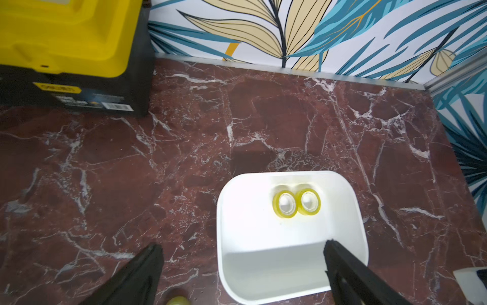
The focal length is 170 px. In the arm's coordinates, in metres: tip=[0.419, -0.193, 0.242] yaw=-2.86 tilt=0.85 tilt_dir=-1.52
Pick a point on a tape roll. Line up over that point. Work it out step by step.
Tape roll: at (308, 201)
Spot straight below the gripper: (215, 230)
Offset right in the image ~ 0.182 m
Offset up in the image ~ 0.043 m
Image right, in the arm's axes = (cos(yaw), sin(yaw)) = (cos(-2.86), sin(-2.86)) = (-0.961, -0.278)
Image up, in the arm's axes = (-sin(yaw), cos(yaw)) = (0.278, -0.961)
Move = offset right * image right + offset up * image up = 0.182 * (-0.961, -0.278) + 0.043 * (0.278, -0.961) = (-0.163, -0.092) m
Goal = tip + move = (0.419, -0.193) + (-0.163, -0.092) = (0.256, -0.285) m
Distance to move = sqrt((-0.163)**2 + (-0.092)**2) = 0.187 m
Lined up already (within 0.02 m)? 0.187 >= 0.02, so no
